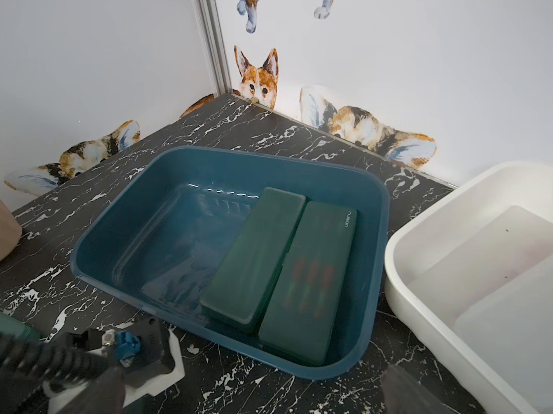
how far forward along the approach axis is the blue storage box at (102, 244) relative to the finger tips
24.9 centimeters more.

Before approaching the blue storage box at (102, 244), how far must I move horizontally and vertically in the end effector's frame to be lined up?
The in-plane displacement from the gripper axis to the blue storage box at (102, 244) amounts to 21.0 centimeters left and 8.8 centimeters down.

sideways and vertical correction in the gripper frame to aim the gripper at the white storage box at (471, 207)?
The sideways and vertical offset from the gripper's axis to the white storage box at (471, 207) is 24.6 centimeters right and 2.2 centimeters down.

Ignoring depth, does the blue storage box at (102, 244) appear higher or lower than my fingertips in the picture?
In the picture, the blue storage box at (102, 244) appears higher than the fingertips.

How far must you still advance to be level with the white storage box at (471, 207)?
21.7 centimeters ahead.

